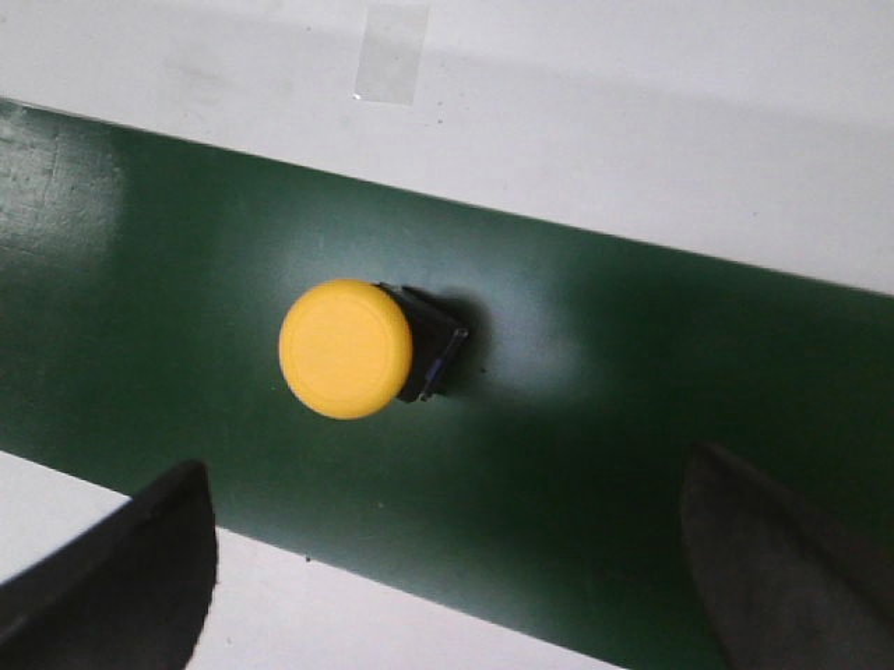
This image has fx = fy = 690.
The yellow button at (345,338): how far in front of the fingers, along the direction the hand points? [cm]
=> 7.2 cm.
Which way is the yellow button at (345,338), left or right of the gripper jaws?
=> Left.
